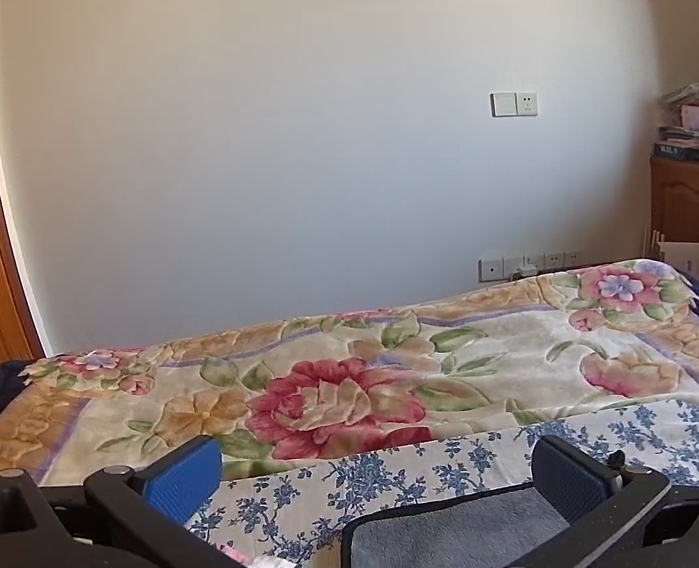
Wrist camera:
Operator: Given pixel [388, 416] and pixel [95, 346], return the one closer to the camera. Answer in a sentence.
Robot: Out of pixel [388, 416] and pixel [95, 346], closest to the camera is pixel [388, 416].
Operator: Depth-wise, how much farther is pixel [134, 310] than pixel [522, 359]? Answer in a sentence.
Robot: The offset in depth of pixel [134, 310] relative to pixel [522, 359] is 89 centimetres.
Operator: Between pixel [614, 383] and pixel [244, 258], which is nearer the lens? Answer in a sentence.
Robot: Of pixel [244, 258] and pixel [614, 383], the one in front from the camera's view is pixel [614, 383].
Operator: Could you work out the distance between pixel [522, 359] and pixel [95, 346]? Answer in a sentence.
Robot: The real-world distance between pixel [522, 359] and pixel [95, 346] is approximately 151 centimetres.
